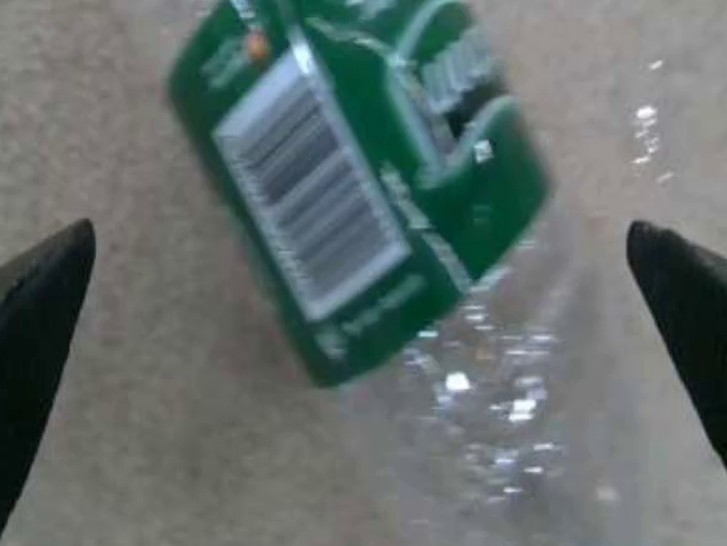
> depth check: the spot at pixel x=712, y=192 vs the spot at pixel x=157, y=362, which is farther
the spot at pixel x=712, y=192
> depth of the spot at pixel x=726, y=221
~200 mm
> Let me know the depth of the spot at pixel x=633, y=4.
~196 mm
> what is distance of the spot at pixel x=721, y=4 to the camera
~207 mm
